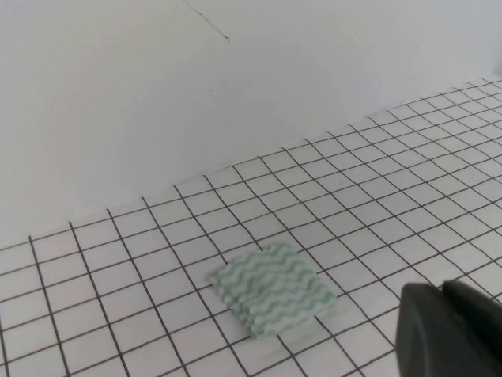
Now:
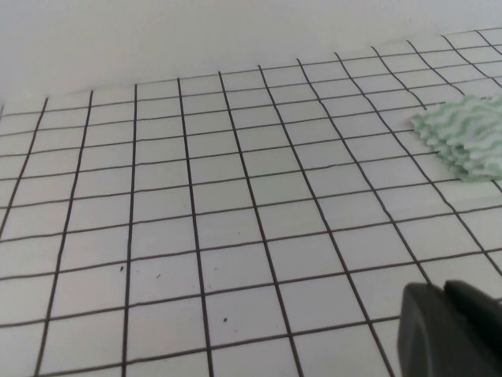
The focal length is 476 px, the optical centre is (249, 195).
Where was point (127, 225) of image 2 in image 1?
out of view
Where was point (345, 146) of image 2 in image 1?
[157, 316]
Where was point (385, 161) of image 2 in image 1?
[192, 327]
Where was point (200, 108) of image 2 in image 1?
[13, 289]
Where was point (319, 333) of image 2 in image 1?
out of view
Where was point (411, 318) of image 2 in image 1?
on the gripper
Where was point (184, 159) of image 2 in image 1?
[2, 364]
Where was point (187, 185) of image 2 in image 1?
out of view
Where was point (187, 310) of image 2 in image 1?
out of view
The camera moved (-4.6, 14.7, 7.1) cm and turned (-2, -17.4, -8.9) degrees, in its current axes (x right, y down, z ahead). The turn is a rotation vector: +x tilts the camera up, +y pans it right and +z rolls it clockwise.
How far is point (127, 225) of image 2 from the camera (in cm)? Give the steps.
Match in image 1: out of view, so can't triangulate
Estimated depth ~ 36.8 cm
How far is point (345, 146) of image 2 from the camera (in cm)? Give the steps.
Match in image 1: (157, 316)
Lens distortion: small
Without the rotation = (157, 316) rotated by (2, 17.4, 8.9) degrees = (287, 292)
Parallax in y = 292 - 146 = 146 px
Pixels from centre = 292 - 195 = 97 px
Depth = (focal length * move down - pixels from centre * move ahead) / parallax = (476 * 14.7 - 97 * 7.1) / 146 = (6997.2 - 688.7) / 146 = 6308.5 / 146 = 43.2 cm
